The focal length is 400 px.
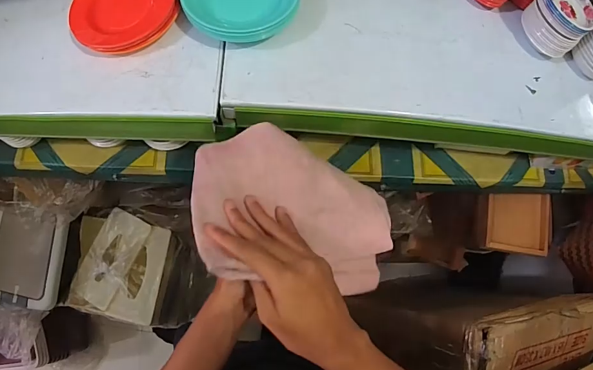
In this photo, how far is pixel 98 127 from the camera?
0.446m

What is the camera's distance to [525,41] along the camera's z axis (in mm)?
513

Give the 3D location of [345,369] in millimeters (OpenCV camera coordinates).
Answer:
(49, 164, 328)

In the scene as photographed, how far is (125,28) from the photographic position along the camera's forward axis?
0.432 metres

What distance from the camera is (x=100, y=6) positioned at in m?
0.422

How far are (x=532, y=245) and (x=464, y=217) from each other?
0.183 metres

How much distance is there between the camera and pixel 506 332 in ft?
1.699

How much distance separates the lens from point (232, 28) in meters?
0.455

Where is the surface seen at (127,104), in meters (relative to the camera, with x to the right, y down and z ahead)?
(-0.196, -0.096, 0.429)

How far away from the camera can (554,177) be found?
2.004 feet

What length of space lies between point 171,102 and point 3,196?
0.585 meters

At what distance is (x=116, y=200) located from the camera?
0.792 m

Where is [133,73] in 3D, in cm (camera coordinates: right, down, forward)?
(-19.5, -13.7, 44.0)

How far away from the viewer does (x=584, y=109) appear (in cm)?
49.3

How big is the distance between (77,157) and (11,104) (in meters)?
0.145
